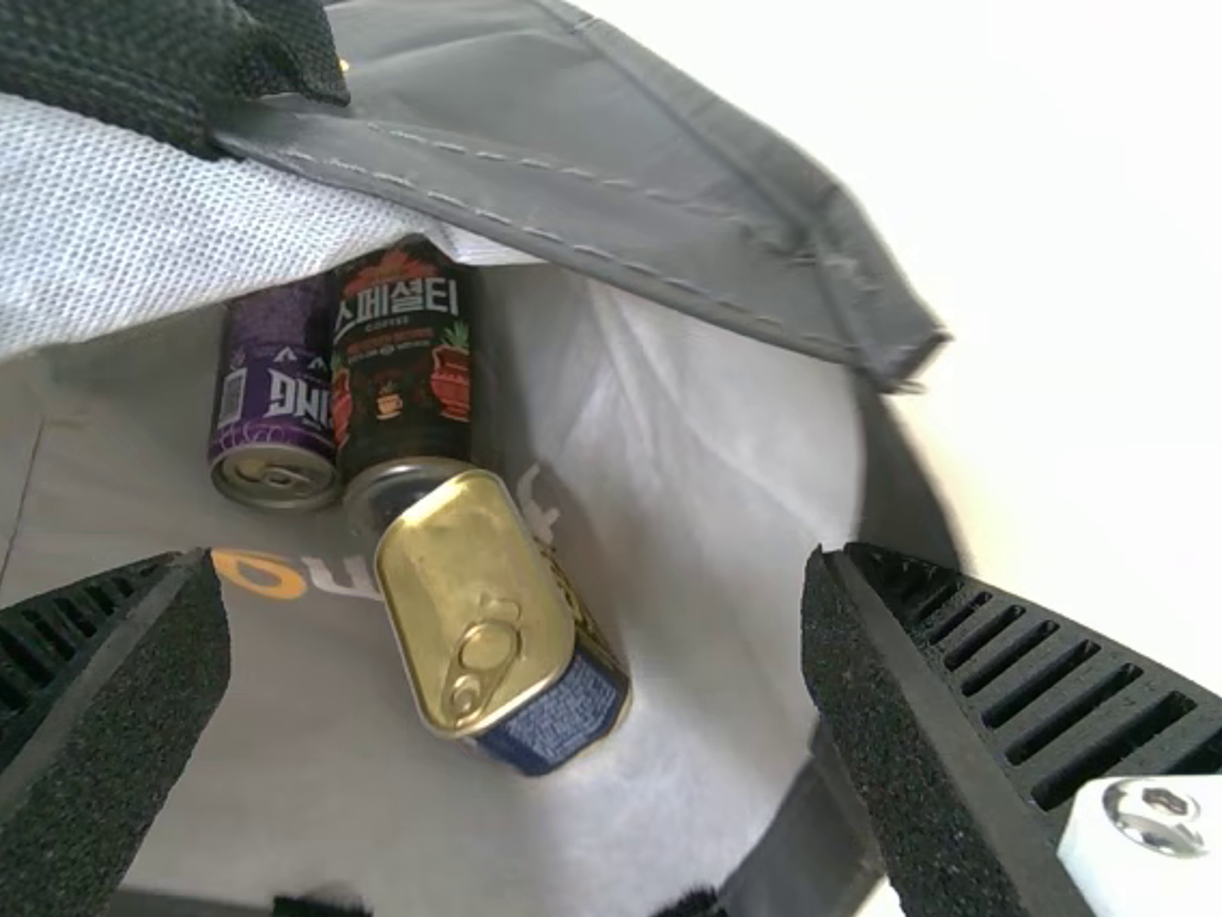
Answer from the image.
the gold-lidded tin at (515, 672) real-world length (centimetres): 10
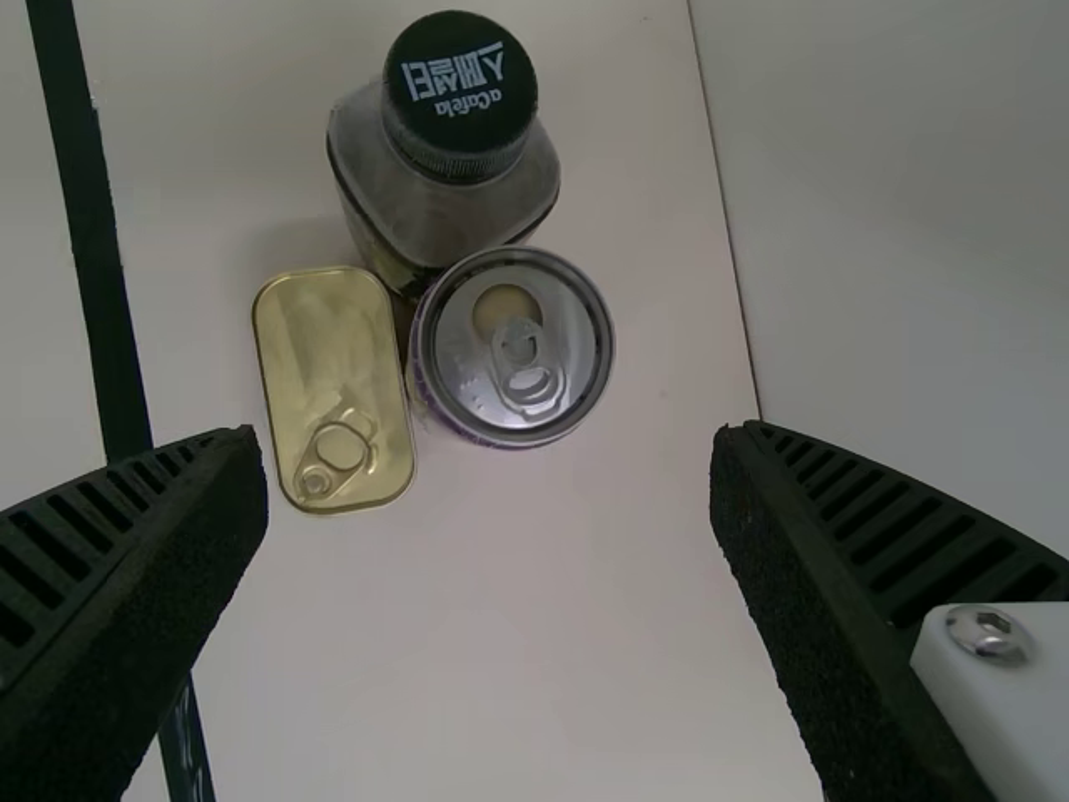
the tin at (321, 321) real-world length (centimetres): 10
